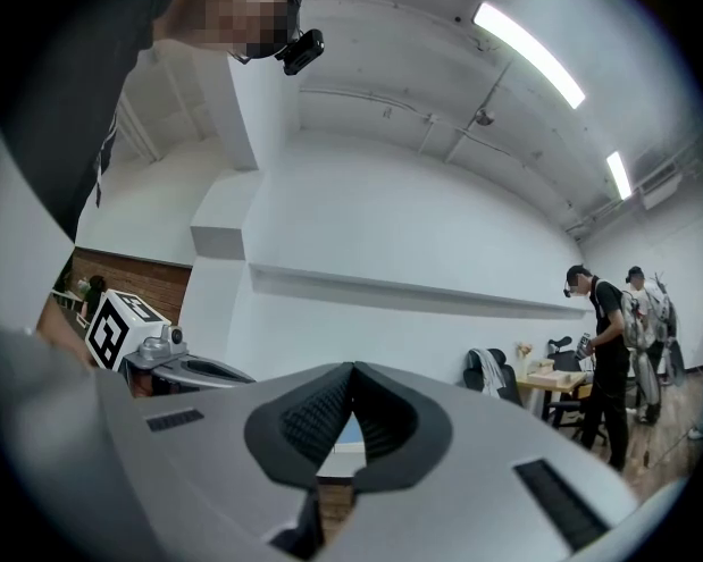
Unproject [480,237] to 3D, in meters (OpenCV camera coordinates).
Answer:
(1.210, -0.401, 1.352)

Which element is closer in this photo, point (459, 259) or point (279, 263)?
point (279, 263)

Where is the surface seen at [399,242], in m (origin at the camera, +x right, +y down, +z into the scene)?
(0.346, -0.280, 1.202)

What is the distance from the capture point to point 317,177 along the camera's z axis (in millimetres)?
1300

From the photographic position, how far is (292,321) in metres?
1.108

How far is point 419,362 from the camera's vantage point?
1.120 meters

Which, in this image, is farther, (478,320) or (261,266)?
(478,320)

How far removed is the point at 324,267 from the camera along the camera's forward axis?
3.524ft

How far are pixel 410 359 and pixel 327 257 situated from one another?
35.94 inches

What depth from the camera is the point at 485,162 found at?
1.557 meters

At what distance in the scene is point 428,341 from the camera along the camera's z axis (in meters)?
1.173

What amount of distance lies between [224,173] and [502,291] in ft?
8.120

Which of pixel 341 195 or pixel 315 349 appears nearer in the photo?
pixel 315 349

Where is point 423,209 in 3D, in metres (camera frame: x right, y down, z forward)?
(0.613, -0.613, 1.341)

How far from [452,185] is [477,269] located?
967mm

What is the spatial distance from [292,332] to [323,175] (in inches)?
50.13

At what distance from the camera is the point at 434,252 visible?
4.001ft

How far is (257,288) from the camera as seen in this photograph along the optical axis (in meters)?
1.139

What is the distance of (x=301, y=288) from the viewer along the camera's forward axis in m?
1.181

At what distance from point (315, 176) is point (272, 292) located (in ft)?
3.316

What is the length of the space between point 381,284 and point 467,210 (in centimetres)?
121.4
